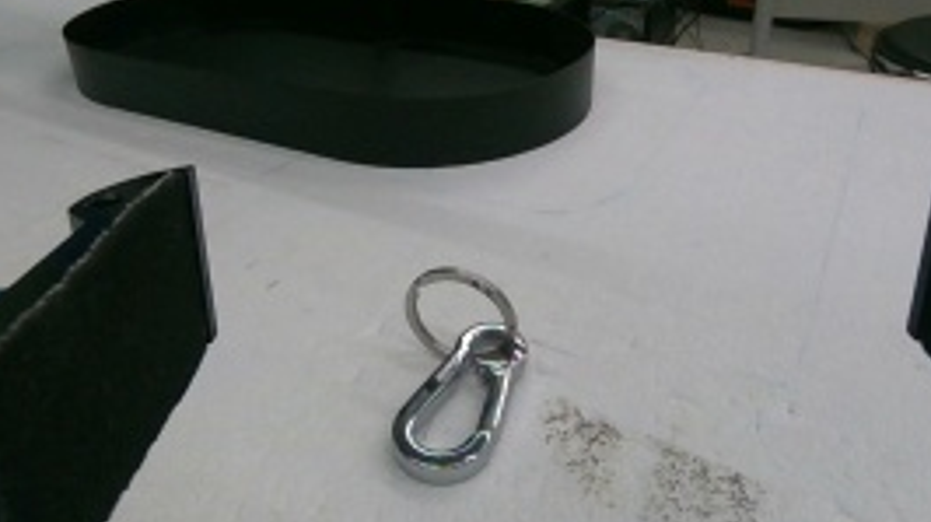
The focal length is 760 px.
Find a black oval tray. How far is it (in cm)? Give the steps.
Location: (369, 75)
Opposite edges: (66, 46), (589, 97)
Size in the image = √((589 − 66)² + (97 − 46)²) = 525 px
Actual size ≈ 25.6 cm
Distance from the camera = focal length × actual size ÷ size in the image = 760 × 25.6 ÷ 525 = 37.1 cm
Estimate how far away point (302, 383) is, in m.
0.194
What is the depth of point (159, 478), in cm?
16.7
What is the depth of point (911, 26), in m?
1.117
